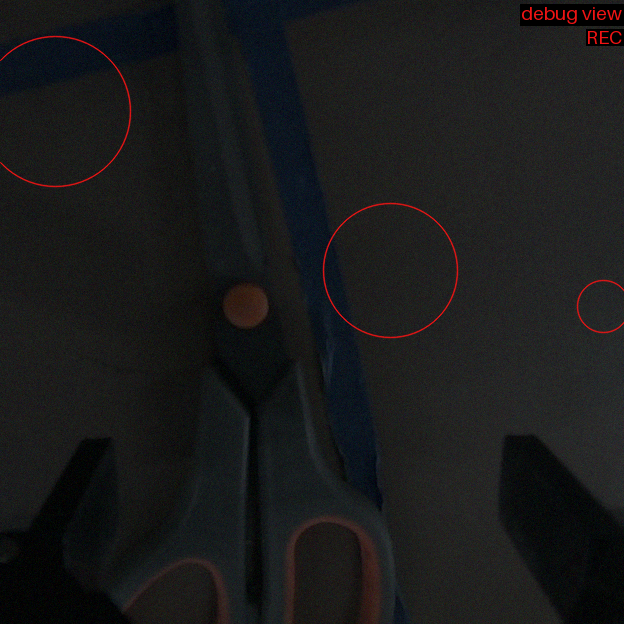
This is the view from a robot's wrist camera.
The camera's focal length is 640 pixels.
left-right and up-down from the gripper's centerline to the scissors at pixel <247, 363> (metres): left: 0.015 and up: 0.022
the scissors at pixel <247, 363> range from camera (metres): 0.155
